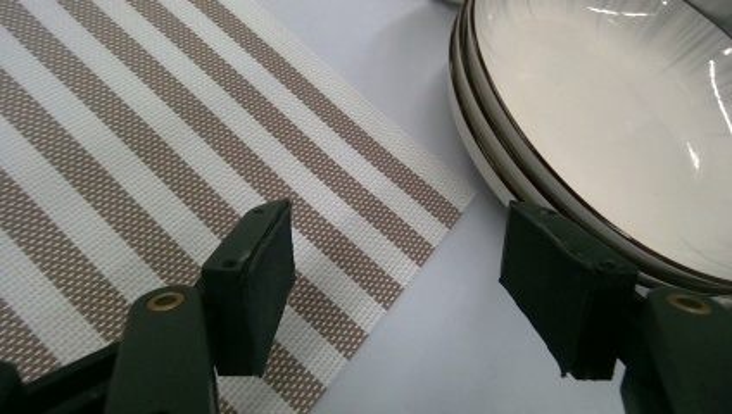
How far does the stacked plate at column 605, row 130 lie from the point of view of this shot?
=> The stacked plate at column 605, row 130 has a depth from the camera of 20.4 cm.
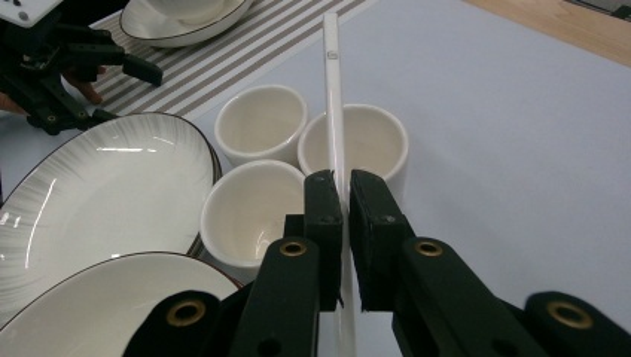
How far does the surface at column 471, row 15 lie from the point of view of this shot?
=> The surface at column 471, row 15 has a depth from the camera of 33.3 cm.
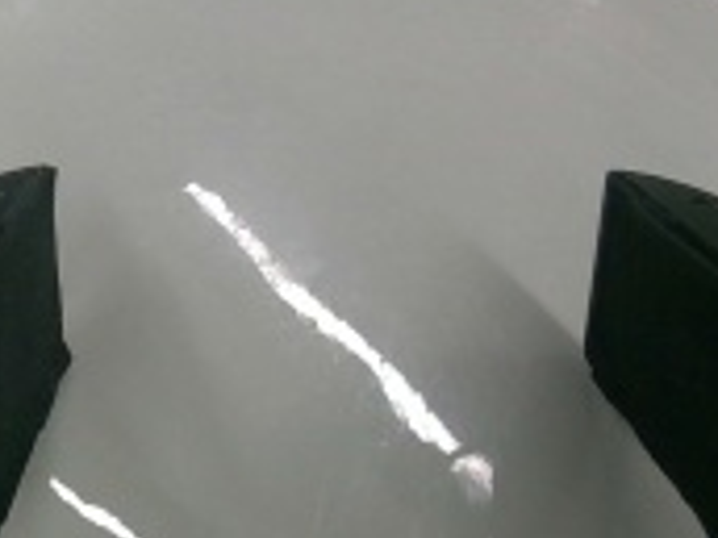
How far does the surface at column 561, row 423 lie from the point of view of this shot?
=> The surface at column 561, row 423 has a depth from the camera of 11.5 cm.
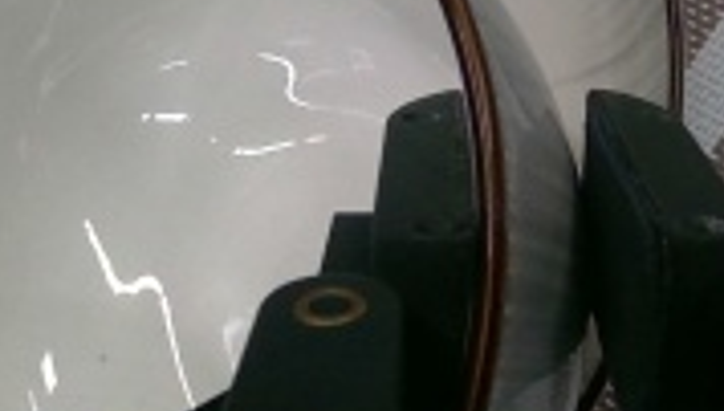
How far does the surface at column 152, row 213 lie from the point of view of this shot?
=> The surface at column 152, row 213 has a depth from the camera of 19.7 cm.
